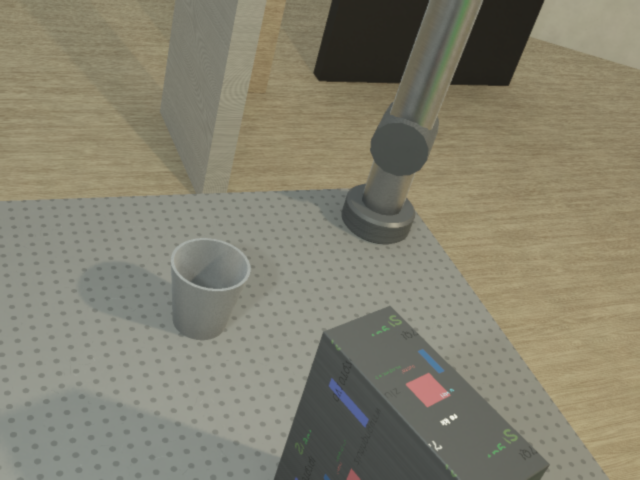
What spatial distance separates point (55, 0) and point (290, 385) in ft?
8.97

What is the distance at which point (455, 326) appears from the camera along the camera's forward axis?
982 mm

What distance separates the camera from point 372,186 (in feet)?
3.45

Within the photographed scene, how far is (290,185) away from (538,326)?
2.782ft

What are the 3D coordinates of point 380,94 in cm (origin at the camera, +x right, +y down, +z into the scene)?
(23.2, -55.8, 320.5)

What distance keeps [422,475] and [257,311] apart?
39.8cm

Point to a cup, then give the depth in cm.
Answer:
[211, 271], 88.8 cm

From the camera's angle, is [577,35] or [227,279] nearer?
[227,279]

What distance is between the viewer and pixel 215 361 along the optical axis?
850mm

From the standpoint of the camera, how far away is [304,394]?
25.39 inches

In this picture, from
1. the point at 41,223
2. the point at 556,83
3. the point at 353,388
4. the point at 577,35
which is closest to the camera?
the point at 353,388

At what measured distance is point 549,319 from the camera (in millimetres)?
2359

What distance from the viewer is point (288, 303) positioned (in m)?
0.94

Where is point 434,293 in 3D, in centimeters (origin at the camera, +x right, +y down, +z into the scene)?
(14.0, 6.5, 102.2)

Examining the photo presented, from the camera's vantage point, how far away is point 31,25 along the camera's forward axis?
2977 mm

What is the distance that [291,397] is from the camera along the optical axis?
32.94 inches

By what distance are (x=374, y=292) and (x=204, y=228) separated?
22.0cm

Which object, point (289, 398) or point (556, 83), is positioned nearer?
point (289, 398)
